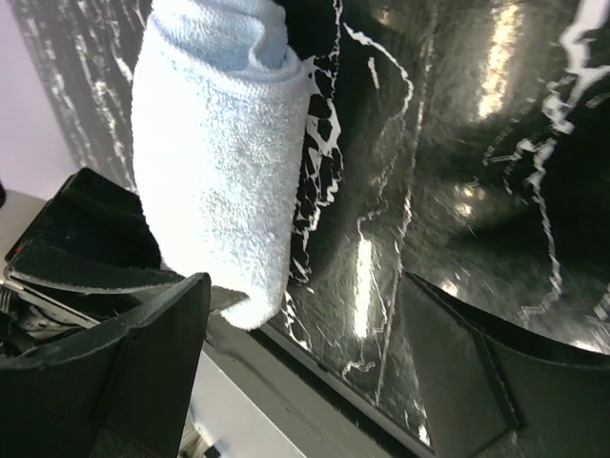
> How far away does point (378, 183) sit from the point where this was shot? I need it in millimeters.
163
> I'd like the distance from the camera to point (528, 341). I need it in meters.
0.079
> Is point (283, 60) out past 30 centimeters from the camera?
Nope
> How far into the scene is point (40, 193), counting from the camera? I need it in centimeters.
61.7
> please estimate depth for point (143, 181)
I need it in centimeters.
16.1
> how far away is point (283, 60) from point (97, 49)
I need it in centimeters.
27.1
